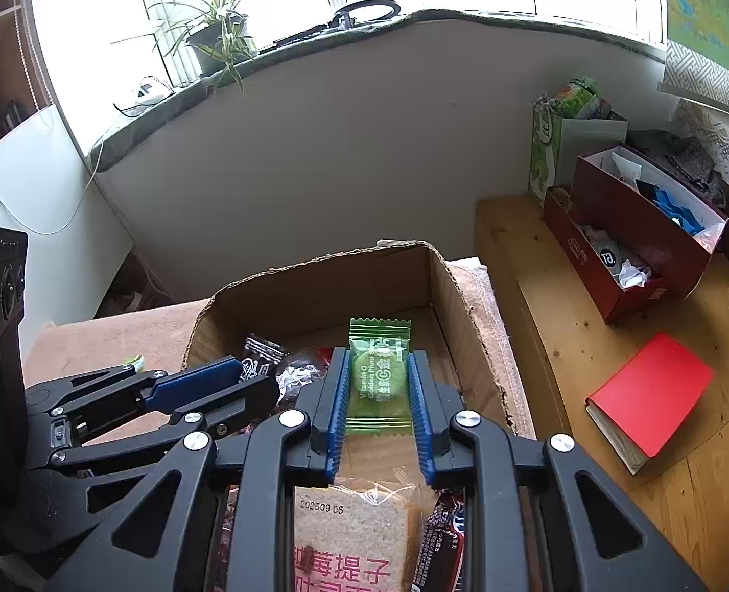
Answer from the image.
Question: Give me the range from the camera to point [401, 248].
(A) 19.8cm
(B) 37.8cm
Answer: A

Question: At what distance from the camera does the green candy packet at [379, 375] appear?
(A) 6.5cm
(B) 11.8cm
Answer: B

Question: What's the as-the-crow-flies distance from the green candy packet at [379, 375] to point [165, 326]?
(A) 28.6cm
(B) 58.1cm
Answer: A

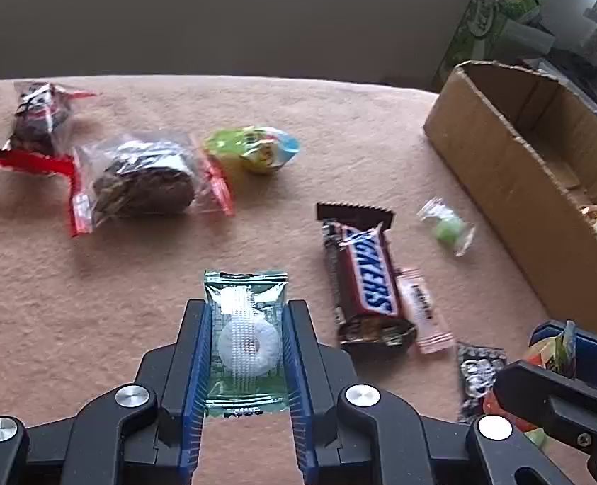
Question: Give me the range from the camera to the black sachet at [479, 370].
(A) 31.9cm
(B) 19.4cm
(C) 11.8cm
(D) 7.1cm
Answer: B

Question: At what distance from the camera does the yellow jelly cup at [255, 149] appear?
(A) 46.1cm
(B) 22.3cm
Answer: B

Question: What's the as-the-crow-flies distance from the black sachet at [479, 370] to the green mint packet at [246, 350]?
(A) 5.4cm
(B) 13.3cm
(C) 8.4cm
Answer: B

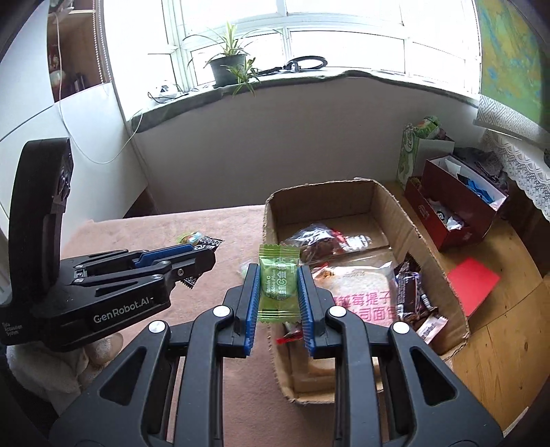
Question: Give me the range from the camera to point [256, 128].
(A) 46.6cm
(B) 69.9cm
(C) 20.7cm
(D) 31.1cm
Answer: B

Question: At what distance from the camera does point [109, 266] appear?
(A) 6.6cm
(B) 12.6cm
Answer: B

Question: What's the as-the-crow-flies distance from point [316, 379] to point [256, 128]?
(A) 72.5cm
(B) 44.4cm
Answer: A

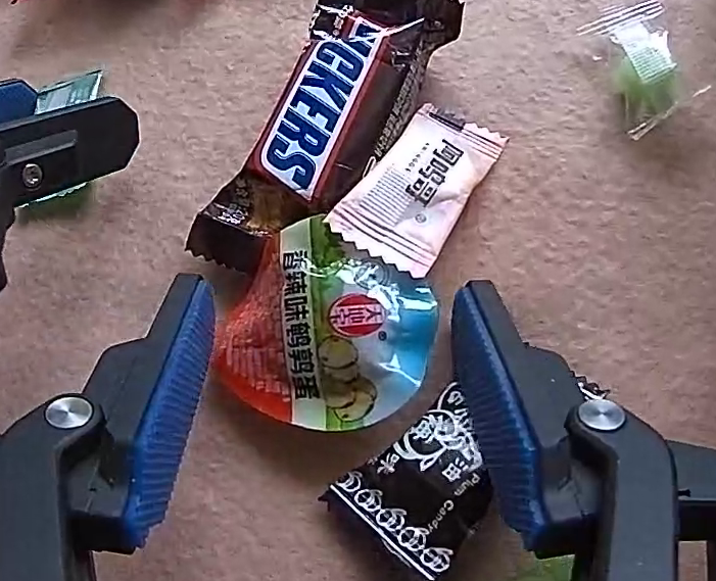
Question: Give me the range from the camera to the pink sachet at [421, 189].
(A) 18.1cm
(B) 12.8cm
(C) 9.0cm
(D) 25.6cm
Answer: B

Question: At what distance from the camera does the black sachet at [426, 490] appear?
(A) 19.0cm
(B) 32.6cm
(C) 11.0cm
Answer: C

Question: What's the as-the-crow-flies distance from point [487, 108] to the pink sachet at [421, 189]?
(A) 2.0cm
(B) 3.5cm
(C) 6.1cm
Answer: B

